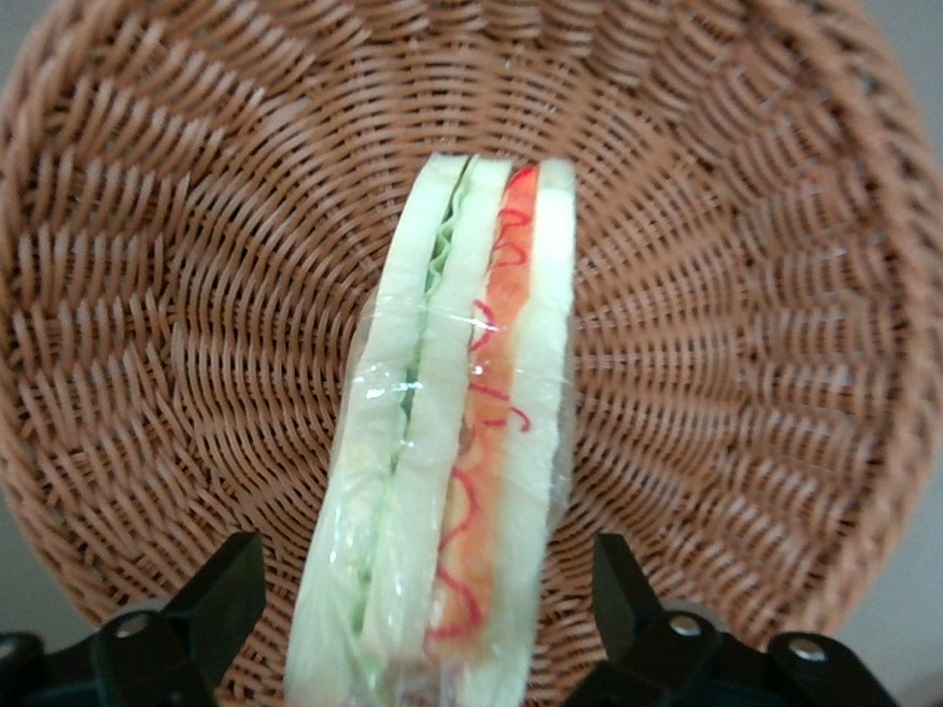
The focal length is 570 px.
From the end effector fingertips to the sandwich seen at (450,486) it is 4.9cm.
